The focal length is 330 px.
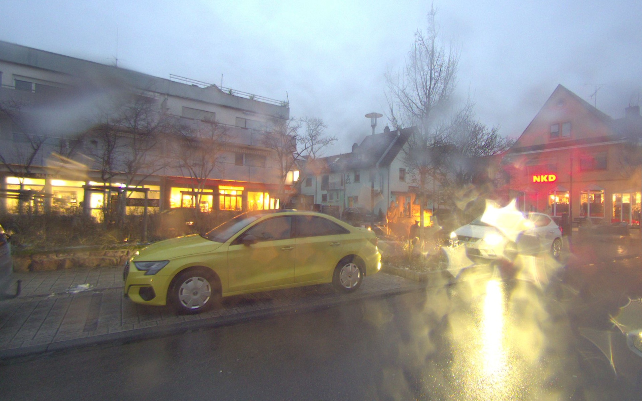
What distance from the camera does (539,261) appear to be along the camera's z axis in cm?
947

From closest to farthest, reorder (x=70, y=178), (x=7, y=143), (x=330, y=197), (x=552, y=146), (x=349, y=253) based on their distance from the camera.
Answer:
(x=349, y=253)
(x=7, y=143)
(x=70, y=178)
(x=552, y=146)
(x=330, y=197)

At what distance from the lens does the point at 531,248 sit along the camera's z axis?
389 inches

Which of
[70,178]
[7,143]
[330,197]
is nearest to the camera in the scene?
[7,143]

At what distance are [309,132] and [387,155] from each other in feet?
90.7

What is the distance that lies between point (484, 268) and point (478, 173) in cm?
1236

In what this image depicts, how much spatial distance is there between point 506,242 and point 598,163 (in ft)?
92.5

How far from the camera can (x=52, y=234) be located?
31.1ft

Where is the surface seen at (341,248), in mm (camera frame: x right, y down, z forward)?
(327, 779, 5814)

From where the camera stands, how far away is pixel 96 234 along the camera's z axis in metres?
8.83

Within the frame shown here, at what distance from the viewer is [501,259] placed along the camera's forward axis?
9060 mm

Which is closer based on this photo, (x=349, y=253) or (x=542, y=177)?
(x=349, y=253)

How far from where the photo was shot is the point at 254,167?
2633 centimetres

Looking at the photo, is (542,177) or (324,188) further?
(324,188)

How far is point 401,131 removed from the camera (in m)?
8.68

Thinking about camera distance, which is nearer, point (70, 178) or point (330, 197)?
point (70, 178)

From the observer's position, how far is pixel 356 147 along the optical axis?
4200 cm

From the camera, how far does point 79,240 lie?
782 cm

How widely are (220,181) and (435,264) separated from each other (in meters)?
20.1

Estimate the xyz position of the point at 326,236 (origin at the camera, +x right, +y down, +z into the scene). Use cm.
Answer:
(6, 57, 573)

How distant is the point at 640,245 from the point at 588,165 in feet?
65.8

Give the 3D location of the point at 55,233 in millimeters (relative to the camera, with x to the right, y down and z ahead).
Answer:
(-7653, 847, 9413)

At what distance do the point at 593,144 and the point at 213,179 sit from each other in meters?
32.9
